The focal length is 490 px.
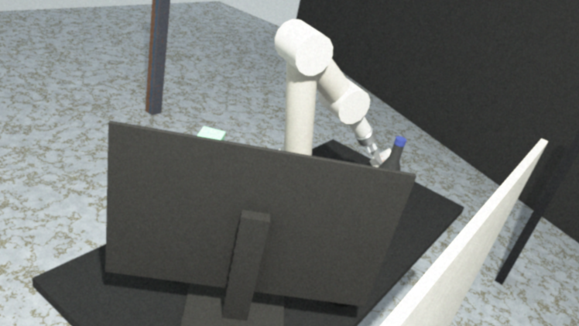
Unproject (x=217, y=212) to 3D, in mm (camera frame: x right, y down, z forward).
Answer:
(-139, 95, 934)

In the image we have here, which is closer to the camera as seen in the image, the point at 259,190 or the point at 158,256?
the point at 259,190

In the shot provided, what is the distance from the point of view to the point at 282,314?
3.546 ft

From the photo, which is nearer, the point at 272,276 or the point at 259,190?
the point at 259,190

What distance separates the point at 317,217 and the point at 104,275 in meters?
0.51

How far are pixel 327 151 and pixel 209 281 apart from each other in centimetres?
92.5

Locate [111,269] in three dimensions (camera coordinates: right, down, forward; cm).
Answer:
(-36.6, 21.8, 100.0)

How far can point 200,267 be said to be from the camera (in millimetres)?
1002

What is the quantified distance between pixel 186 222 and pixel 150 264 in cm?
13.5

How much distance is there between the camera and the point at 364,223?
0.95 m

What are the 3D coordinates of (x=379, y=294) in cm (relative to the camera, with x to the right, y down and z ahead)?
(22.7, 33.1, 121.7)

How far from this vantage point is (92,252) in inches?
44.91

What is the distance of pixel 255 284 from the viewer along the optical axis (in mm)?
1029

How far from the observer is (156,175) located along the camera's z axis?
2.921ft

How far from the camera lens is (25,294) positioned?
6.654 feet

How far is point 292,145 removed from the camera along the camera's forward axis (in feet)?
4.42

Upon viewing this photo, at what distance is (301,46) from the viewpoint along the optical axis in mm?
1150

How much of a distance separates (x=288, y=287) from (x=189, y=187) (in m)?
0.32

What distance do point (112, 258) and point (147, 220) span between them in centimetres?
12.6

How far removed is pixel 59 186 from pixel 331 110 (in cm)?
193.1
